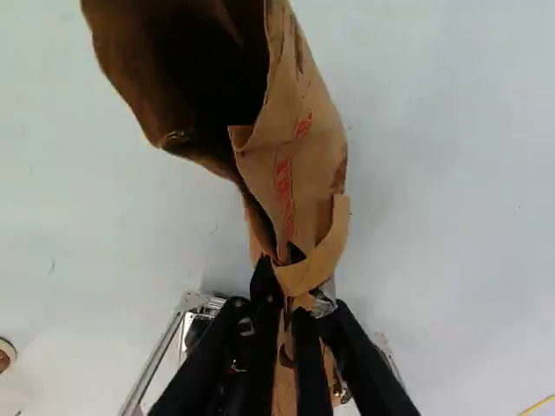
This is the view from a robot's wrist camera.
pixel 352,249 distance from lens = 20.3 in
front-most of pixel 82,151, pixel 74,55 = pixel 74,55
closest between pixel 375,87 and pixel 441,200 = pixel 375,87
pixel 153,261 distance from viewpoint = 21.4 in
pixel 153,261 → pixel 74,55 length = 17.7 in
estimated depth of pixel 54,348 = 29.3 in
